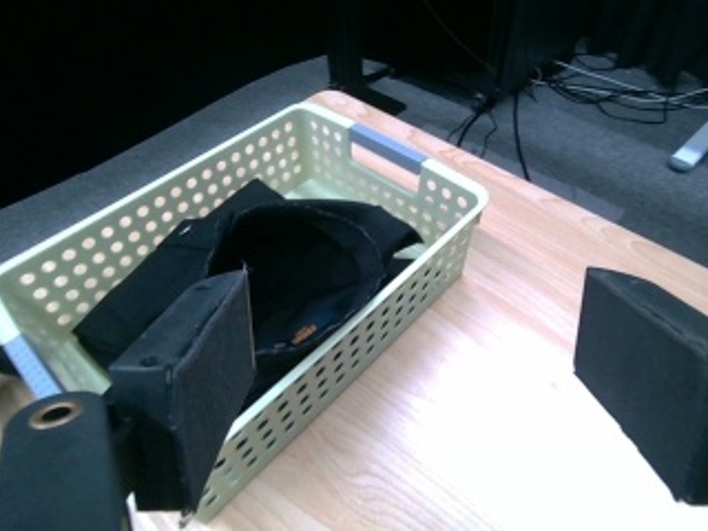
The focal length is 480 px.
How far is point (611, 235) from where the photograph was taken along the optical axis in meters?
0.423

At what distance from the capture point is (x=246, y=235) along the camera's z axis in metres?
0.300

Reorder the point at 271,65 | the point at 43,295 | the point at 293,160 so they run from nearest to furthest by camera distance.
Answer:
1. the point at 43,295
2. the point at 293,160
3. the point at 271,65

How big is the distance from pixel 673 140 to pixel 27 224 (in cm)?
206.9

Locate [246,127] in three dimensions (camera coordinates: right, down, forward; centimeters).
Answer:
(-39.0, -50.5, 177.1)

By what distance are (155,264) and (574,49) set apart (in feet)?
6.918

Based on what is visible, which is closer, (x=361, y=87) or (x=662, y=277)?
(x=662, y=277)

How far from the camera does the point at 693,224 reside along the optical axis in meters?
1.313

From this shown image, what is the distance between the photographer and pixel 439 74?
169.4 cm

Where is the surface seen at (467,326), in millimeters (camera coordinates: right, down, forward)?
(89, 47, 370)

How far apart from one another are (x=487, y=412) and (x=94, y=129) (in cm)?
139.0

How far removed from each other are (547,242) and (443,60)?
140.1 centimetres

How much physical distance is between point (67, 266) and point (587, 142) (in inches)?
64.54

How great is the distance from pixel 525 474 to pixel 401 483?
0.078 metres

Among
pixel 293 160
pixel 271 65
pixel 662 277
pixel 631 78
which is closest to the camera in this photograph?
pixel 662 277

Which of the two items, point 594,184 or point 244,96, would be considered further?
point 244,96

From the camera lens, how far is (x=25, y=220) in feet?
4.839

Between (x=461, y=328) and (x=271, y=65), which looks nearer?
(x=461, y=328)

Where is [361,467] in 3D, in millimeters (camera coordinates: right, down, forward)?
(5, 129, 306)

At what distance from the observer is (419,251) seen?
42.3cm

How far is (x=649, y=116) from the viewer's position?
166.6 centimetres

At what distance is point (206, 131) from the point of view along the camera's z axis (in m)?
1.738

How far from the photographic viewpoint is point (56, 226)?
1451 millimetres
